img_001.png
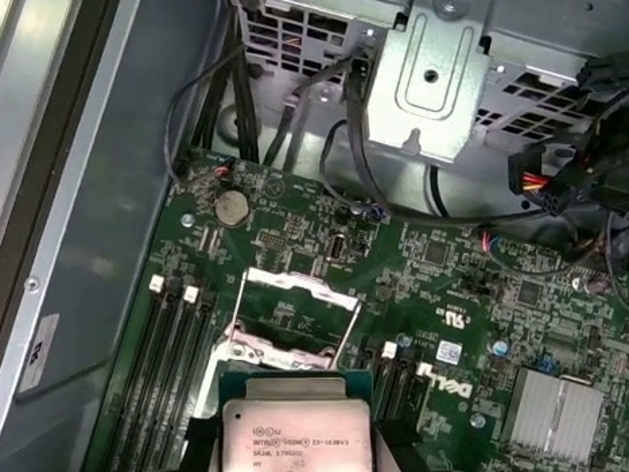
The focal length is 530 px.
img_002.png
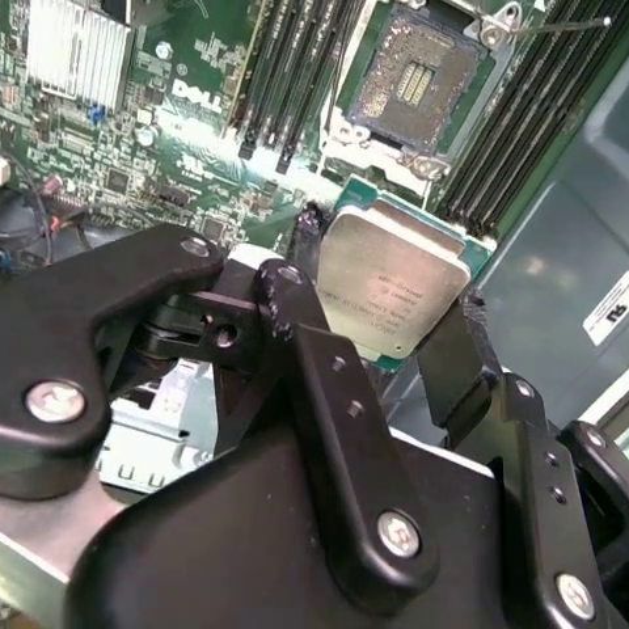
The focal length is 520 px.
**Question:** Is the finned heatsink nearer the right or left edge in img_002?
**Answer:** left

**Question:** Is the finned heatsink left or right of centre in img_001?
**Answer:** right

